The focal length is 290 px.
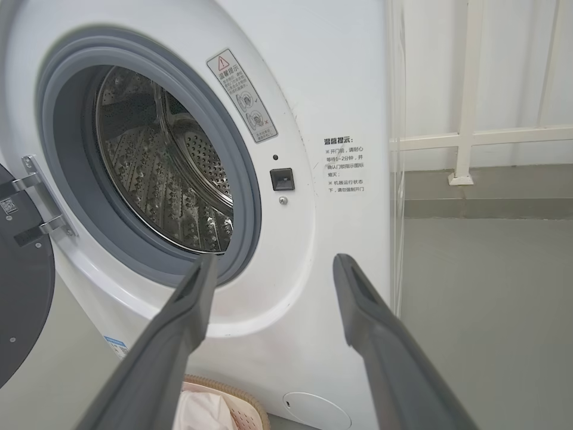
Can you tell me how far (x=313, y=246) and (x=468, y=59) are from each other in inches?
31.96

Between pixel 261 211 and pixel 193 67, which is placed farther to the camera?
pixel 261 211

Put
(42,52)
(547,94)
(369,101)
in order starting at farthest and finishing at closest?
(547,94) > (42,52) > (369,101)

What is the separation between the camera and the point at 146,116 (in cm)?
61.4

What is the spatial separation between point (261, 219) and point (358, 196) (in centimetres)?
11.2

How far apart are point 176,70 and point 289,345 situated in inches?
13.26

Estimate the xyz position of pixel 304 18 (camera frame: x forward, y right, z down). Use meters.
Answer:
(0.190, 0.012, -0.130)

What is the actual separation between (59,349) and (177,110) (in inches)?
26.98

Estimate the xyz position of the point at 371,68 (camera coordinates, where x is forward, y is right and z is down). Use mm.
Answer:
(194, 56, -97)

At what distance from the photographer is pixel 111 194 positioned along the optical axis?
1.531ft

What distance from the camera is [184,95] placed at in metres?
0.260

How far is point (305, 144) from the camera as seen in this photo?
0.762 feet

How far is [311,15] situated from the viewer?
0.618ft

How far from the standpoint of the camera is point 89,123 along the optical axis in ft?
1.328

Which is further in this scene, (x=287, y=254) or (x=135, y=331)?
(x=135, y=331)

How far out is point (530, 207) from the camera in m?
0.846

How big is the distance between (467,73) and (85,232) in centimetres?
98.4

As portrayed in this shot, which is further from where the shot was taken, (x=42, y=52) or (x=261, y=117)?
(x=42, y=52)

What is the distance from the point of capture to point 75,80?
318 mm

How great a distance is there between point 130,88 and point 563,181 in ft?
3.903

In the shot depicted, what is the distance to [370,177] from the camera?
0.755 ft

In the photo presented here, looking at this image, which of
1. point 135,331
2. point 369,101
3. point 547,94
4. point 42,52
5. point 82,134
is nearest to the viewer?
point 369,101

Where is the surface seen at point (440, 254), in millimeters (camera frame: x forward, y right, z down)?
(808, 415, 106)
